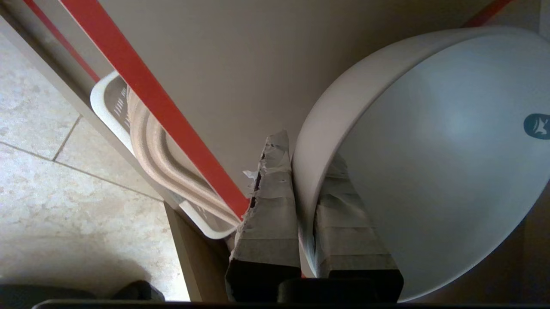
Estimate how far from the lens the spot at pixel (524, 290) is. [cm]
The spot at pixel (524, 290) lies at roughly 34.9 centimetres from the camera.
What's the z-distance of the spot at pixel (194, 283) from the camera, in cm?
Relative to the camera, the spot at pixel (194, 283) sits at a depth of 43.9 centimetres.
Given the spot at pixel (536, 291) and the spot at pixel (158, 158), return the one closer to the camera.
Looking at the spot at pixel (536, 291) and the spot at pixel (158, 158), the camera sits closer to the spot at pixel (158, 158).
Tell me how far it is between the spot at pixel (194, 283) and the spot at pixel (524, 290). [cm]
The 3D distance between the spot at pixel (194, 283) and the spot at pixel (524, 290) comes to 45.2 centimetres.
